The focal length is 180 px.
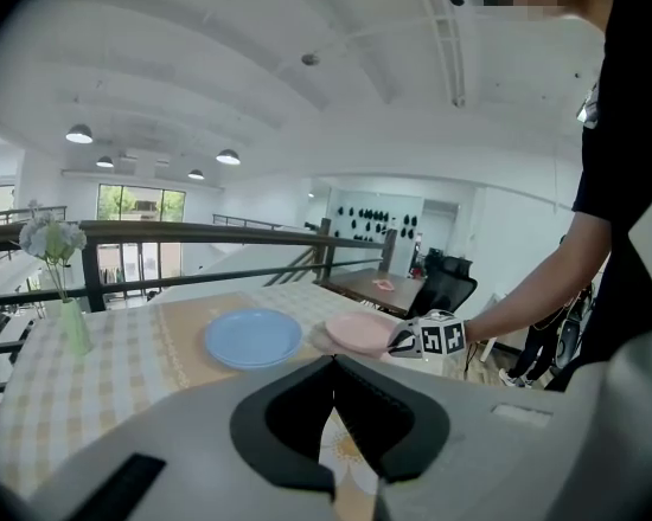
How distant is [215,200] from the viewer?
4.660m

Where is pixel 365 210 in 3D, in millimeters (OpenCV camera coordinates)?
(1078, -1388, 4766)

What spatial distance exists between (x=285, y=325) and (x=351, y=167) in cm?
321.9

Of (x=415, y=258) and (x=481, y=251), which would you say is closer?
(x=481, y=251)

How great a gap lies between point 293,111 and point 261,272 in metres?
3.812

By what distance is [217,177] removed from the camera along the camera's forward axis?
457.2 centimetres

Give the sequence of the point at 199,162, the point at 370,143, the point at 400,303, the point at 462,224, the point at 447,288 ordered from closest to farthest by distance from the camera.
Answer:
the point at 400,303 < the point at 447,288 < the point at 370,143 < the point at 462,224 < the point at 199,162

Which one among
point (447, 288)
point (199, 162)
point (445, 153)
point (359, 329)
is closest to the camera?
point (359, 329)

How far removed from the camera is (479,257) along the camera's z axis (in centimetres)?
224.6

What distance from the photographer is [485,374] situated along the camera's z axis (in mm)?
1379

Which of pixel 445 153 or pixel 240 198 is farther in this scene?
pixel 240 198

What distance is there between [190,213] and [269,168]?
2.593 m

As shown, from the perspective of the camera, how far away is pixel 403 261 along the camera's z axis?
4236 mm

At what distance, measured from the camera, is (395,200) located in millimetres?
4215

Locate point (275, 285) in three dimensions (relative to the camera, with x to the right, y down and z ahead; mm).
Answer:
(-261, 131, 907)

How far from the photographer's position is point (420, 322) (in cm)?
32.9

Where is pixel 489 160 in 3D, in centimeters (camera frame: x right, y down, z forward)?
(228.9, -145.5, 181.7)

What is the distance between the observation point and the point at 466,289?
3.615ft

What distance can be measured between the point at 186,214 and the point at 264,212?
2303mm

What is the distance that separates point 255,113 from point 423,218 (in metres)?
4.418

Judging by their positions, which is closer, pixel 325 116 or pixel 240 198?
pixel 325 116

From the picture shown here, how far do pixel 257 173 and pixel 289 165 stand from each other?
3.412 feet

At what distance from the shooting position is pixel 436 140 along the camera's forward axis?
220.0cm
